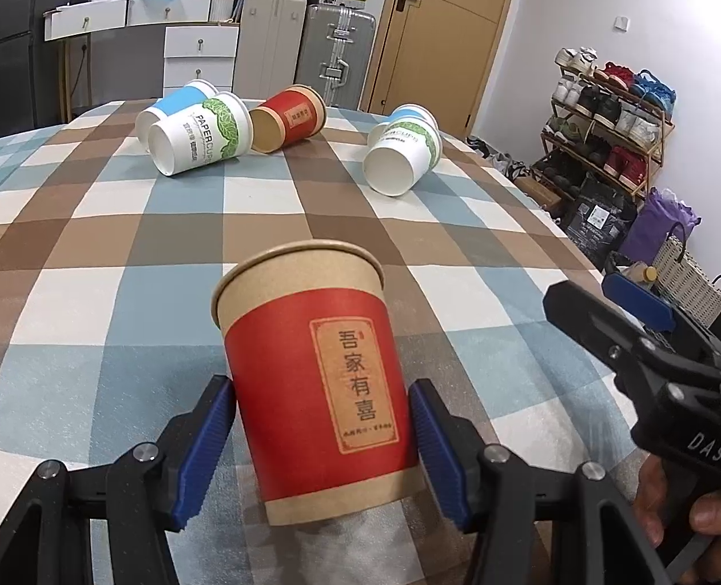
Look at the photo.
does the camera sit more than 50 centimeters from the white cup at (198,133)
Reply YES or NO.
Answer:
NO.
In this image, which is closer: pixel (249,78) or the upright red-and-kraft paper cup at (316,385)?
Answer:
The upright red-and-kraft paper cup at (316,385).
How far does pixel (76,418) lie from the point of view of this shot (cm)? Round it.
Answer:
11 centimeters.
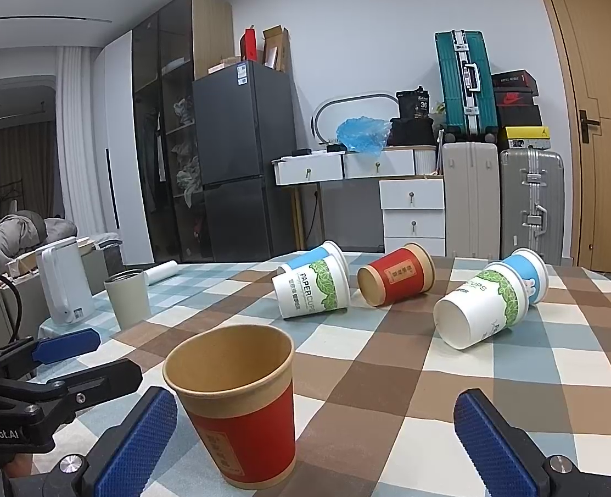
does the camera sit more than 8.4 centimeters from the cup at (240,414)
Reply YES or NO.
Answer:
YES.
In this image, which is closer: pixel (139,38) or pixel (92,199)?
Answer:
Pixel (139,38).
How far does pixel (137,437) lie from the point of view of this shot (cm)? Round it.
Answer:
7 centimeters.
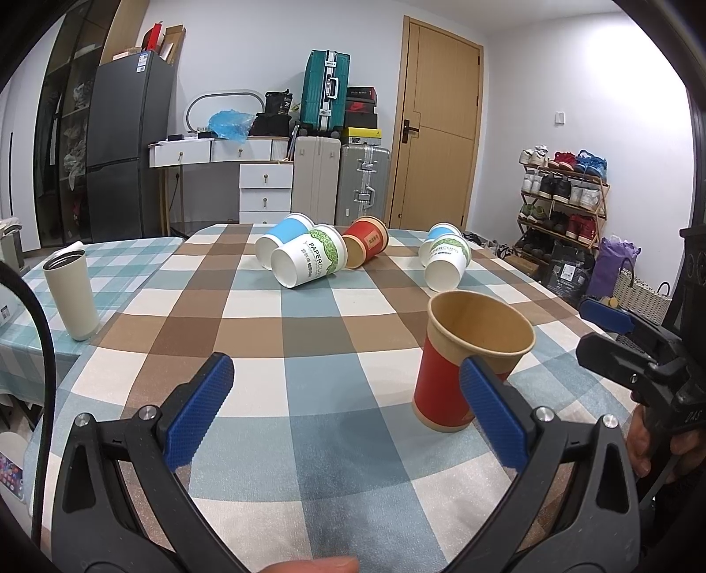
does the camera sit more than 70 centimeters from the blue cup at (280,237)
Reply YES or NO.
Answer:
NO.
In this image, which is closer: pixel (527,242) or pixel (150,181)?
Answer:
Pixel (150,181).
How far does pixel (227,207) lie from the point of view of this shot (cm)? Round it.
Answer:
203 centimeters.
